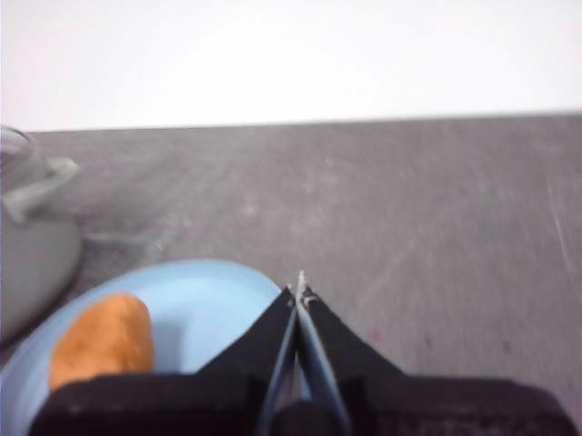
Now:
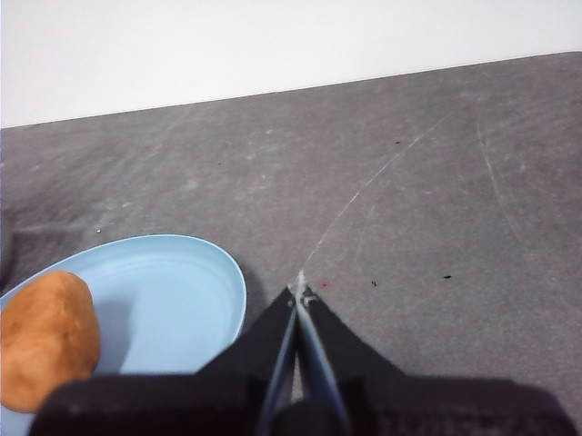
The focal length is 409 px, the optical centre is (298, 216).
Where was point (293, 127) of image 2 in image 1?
[353, 160]
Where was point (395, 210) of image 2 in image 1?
[454, 264]
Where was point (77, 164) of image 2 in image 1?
[145, 176]
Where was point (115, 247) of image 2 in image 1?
[175, 268]
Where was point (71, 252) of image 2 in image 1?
[133, 265]
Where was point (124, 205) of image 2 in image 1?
[185, 224]
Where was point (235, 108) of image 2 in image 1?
[297, 134]
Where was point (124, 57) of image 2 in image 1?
[198, 77]
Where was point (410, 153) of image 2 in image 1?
[474, 203]
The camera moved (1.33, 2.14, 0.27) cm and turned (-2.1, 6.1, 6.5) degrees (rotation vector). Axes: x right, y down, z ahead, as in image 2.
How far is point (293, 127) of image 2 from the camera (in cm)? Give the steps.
Same point in image 1: (353, 160)
Lens distortion: small
With the camera's turn undone = (353, 160) rotated by (2.1, -6.1, -6.5) degrees = (302, 142)
Parallax in y = 142 - 127 = 15 px
Pixels from centre = 142 - 216 = -74 px
Depth = (focal length · move down - pixels from centre · move ahead) / parallax = (409 · 2.14 - (-74) · 0.27) / 15 = (875.26 - (-19.98)) / 15 = 895.24 / 15 = 59.7 cm
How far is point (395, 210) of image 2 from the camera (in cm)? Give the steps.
Same point in image 1: (454, 264)
Lens distortion: small
With the camera's turn undone = (454, 264) rotated by (2.1, -6.1, -6.5) degrees = (409, 233)
Parallax in y = 233 - 210 = 23 px
Pixels from centre = 233 - 216 = 17 px
Depth = (focal length · move down - pixels from centre · move ahead) / parallax = (409 · 2.14 - 17 · 0.27) / 23 = (875.26 - 4.59) / 23 = 870.67 / 23 = 37.9 cm
